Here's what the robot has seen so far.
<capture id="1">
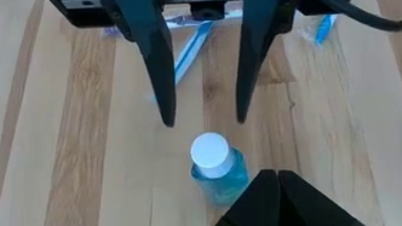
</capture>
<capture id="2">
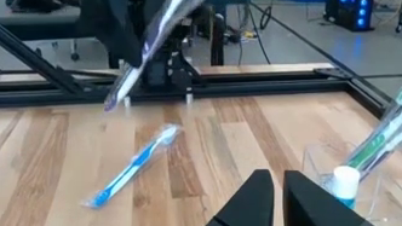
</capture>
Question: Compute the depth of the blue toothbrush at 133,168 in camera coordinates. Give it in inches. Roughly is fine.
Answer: 20 inches

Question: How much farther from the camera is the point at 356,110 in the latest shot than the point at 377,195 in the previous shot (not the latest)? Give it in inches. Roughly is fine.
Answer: 15 inches

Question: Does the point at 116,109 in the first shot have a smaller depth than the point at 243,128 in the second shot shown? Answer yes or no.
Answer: Yes

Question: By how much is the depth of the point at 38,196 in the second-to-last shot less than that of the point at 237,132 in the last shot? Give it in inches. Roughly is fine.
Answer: 10 inches

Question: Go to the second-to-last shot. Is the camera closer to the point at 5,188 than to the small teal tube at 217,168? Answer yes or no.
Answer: No

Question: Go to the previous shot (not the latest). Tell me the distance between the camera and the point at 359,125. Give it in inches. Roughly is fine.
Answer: 12 inches

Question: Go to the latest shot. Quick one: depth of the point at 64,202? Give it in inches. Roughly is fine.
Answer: 18 inches

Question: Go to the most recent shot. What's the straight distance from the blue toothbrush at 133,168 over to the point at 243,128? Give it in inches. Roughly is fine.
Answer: 8 inches

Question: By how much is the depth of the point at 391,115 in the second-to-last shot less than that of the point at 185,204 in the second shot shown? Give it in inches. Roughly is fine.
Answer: 5 inches

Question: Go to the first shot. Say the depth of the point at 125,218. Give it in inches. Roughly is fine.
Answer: 12 inches

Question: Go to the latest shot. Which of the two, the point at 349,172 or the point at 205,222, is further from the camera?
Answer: The point at 205,222

